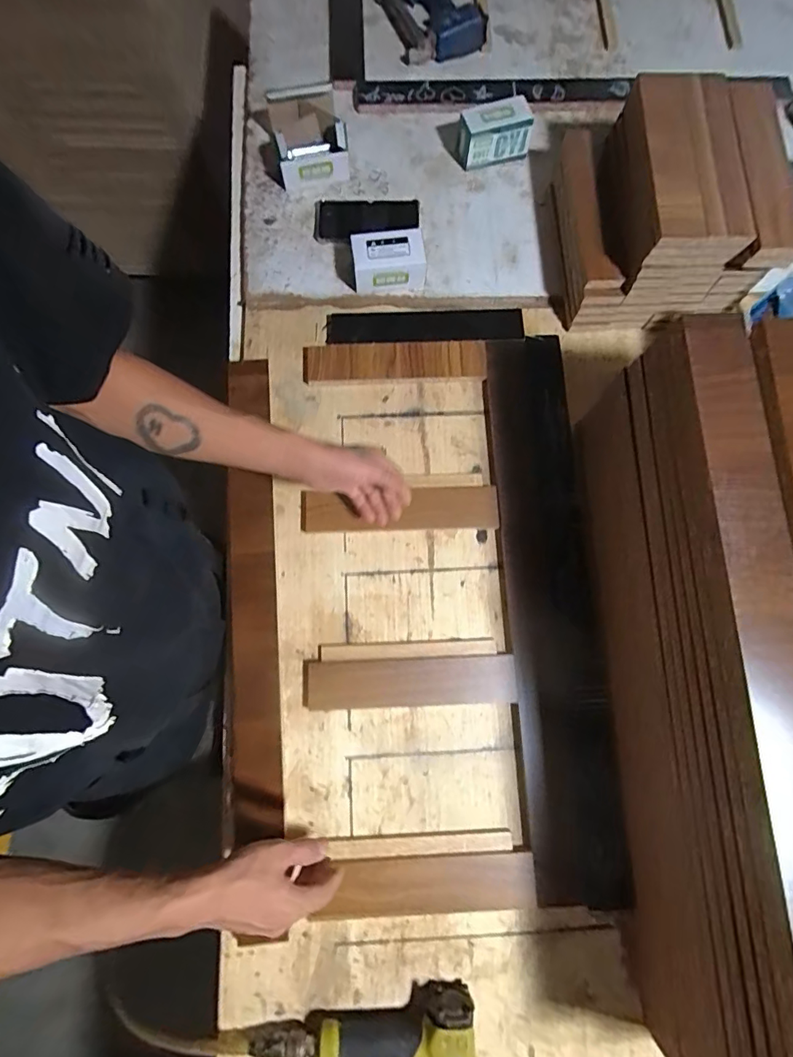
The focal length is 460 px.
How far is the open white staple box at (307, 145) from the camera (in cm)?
73.9
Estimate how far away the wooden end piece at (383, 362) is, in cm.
70.0
